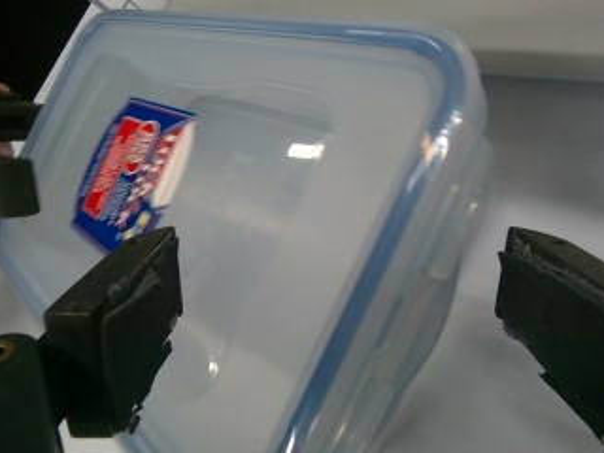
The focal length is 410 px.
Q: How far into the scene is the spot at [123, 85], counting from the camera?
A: Roughly 156 mm.
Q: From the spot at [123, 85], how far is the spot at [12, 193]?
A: 57 mm
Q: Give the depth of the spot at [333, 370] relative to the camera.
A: Close to 79 mm.
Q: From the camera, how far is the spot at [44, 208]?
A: Roughly 159 mm.
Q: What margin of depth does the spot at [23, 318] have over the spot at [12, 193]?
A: I'd say 119 mm.
